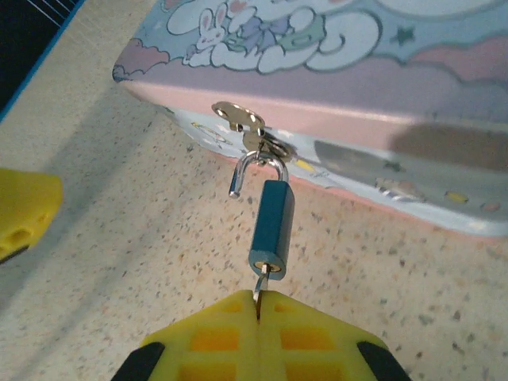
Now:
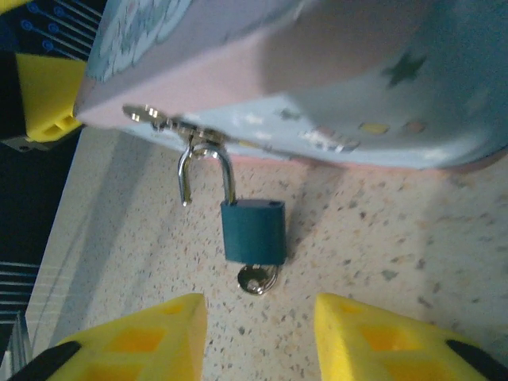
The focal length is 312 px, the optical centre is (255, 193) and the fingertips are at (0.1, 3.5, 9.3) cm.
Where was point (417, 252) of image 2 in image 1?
[453, 305]
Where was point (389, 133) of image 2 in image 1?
[466, 205]
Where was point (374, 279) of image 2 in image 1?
[410, 322]
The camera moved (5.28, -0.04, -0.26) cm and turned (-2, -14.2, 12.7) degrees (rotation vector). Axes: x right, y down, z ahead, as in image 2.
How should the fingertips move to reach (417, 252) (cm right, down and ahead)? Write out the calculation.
Match in image 1: (453, 305)
Lens distortion: small
With the camera's turn undone = (453, 305) rotated by (2, 14.2, -12.7) degrees = (607, 252)
Parallax in x = 607 − 417 = 190 px
Pixels from centre = 607 − 255 = 352 px
Depth = (focal length × move right − pixels from centre × move ahead) ÷ parallax = (312 × 5.28 − 352 × (-0.26)) ÷ 190 = (1647.36 − (-91.52)) ÷ 190 = 1738.88 ÷ 190 = 9.2 cm
Right of the camera = (x − centre x) × depth ÷ focal length = (417 − 255) × 9.2 ÷ 312 = 4.8 cm
Down from the camera = (y − centre y) × depth ÷ focal length = (252 − 193) × 9.2 ÷ 312 = 1.7 cm
From the fingertips = (right, down, depth) − fingertips = (4.8, 1.7, 9.2) − (0.1, 3.5, 9.3) = (4.7, -1.8, -0.1) cm
Would the fingertips close on that exact spot? maybe
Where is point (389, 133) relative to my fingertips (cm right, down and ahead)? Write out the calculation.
Match in image 1: (466, 205)
Lens distortion: small
With the camera's turn undone = (466, 205) rotated by (2, 14.2, -12.7) degrees = (600, 128)
Parallax in x = 600 − 389 = 211 px
Pixels from centre = 600 − 255 = 345 px
Depth = (focal length × move right − pixels from centre × move ahead) ÷ parallax = (312 × 5.28 − 345 × (-0.26)) ÷ 211 = (1647.36 − (-89.7)) ÷ 211 = 1737.06 ÷ 211 = 8.2 cm
Right of the camera = (x − centre x) × depth ÷ focal length = (389 − 255) × 8.2 ÷ 312 = 3.5 cm
Down from the camera = (y − centre y) × depth ÷ focal length = (133 − 193) × 8.2 ÷ 312 = -1.6 cm
From the fingertips = (right, down, depth) − fingertips = (3.5, -1.6, 8.2) − (0.1, 3.5, 9.3) = (3.4, -5.1, -1.1) cm
Would the fingertips close on that exact spot? no
